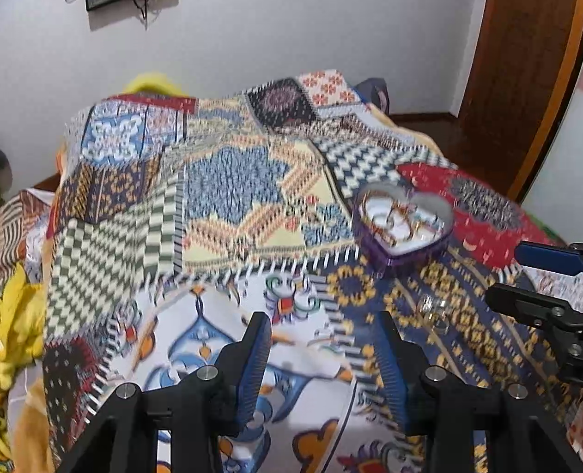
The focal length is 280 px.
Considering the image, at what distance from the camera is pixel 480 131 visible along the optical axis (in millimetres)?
1624

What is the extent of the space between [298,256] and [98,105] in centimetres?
56.2

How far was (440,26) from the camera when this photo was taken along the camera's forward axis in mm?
1272

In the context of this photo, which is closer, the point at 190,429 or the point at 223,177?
the point at 190,429

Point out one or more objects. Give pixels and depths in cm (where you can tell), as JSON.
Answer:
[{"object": "wooden door", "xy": [529, 43]}, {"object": "patchwork bedspread", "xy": [239, 191], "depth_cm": 30.1}, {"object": "purple heart-shaped box", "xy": [403, 232], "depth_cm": 24.7}]

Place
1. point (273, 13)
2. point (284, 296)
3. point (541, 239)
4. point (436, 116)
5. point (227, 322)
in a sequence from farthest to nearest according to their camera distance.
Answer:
point (436, 116), point (273, 13), point (541, 239), point (284, 296), point (227, 322)

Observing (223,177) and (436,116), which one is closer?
(223,177)

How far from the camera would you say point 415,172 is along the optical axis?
0.340m

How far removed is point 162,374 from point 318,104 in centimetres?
65.4

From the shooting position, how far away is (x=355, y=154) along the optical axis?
364mm

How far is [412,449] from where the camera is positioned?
12.4 centimetres

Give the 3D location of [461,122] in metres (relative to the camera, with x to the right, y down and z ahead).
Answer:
(1.282, -0.905, 1.778)

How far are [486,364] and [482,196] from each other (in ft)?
0.745

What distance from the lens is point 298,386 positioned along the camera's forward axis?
0.508 feet

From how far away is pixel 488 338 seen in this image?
176mm

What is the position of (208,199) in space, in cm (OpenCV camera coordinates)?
(-9.0, -4.0, 29.6)

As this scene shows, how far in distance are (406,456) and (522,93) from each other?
2000mm

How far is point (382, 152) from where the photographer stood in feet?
1.255
